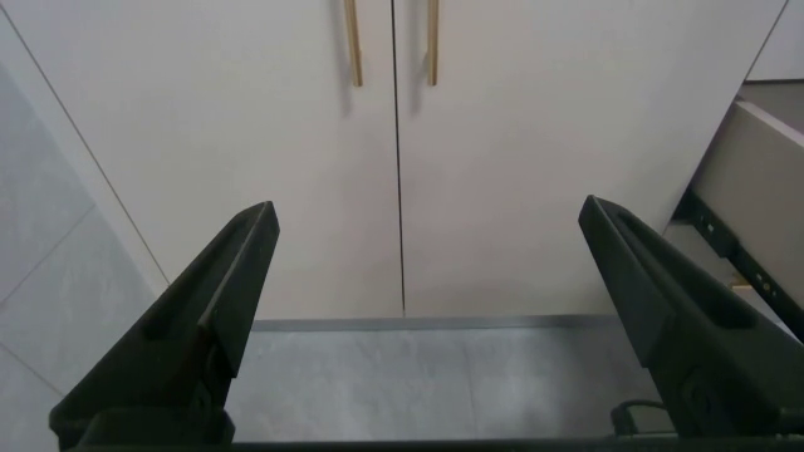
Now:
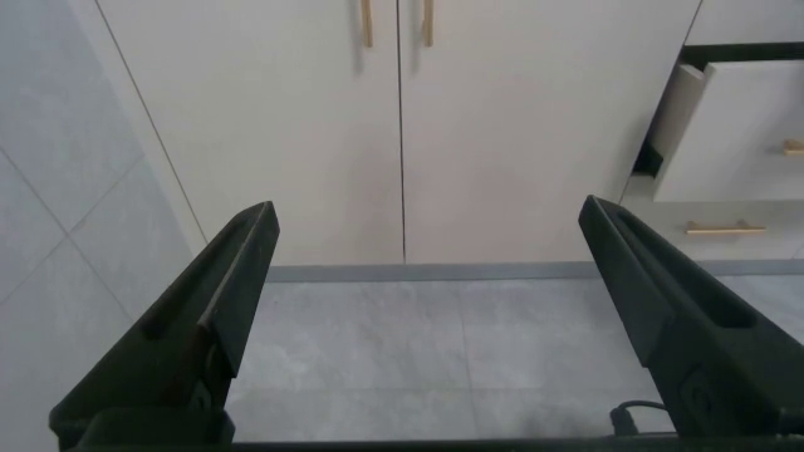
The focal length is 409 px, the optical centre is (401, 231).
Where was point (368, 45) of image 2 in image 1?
[358, 84]
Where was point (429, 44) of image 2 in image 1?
[432, 83]
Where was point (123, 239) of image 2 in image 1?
[65, 312]
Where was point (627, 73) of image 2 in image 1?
[674, 113]
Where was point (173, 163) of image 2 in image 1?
[130, 215]
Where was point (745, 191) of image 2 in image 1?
out of view
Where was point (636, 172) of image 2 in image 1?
[676, 220]
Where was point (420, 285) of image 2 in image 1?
[421, 334]
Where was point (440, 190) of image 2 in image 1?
[445, 242]
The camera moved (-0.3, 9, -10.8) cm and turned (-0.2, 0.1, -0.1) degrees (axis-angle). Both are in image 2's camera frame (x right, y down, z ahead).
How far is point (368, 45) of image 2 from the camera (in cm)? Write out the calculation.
Match in image 1: (358, 84)
Lens distortion: small
Corrected for the turn = (358, 84) rotated by (0.2, -0.1, 0.1) degrees = (357, 82)
Disparity in y = 82 - 45 = 37 px
Pixels from centre = 82 - 231 = -149 px
Depth = (focal length × move down - pixels from centre × move ahead) / disparity = (409 × 9 - (-149) × (-10.8)) / 37 = (3681 - 1609.2) / 37 = 2071.8 / 37 = 56.0 cm
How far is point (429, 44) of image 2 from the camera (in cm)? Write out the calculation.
Match in image 1: (432, 83)
Lens distortion: small
Corrected for the turn = (432, 83) rotated by (0.2, -0.1, 0.1) degrees = (432, 81)
Disparity in y = 81 - 44 = 37 px
Pixels from centre = 81 - 231 = -150 px
Depth = (focal length × move down - pixels from centre × move ahead) / disparity = (409 × 9 - (-150) × (-10.8)) / 37 = (3681 - 1620) / 37 = 2061 / 37 = 55.7 cm
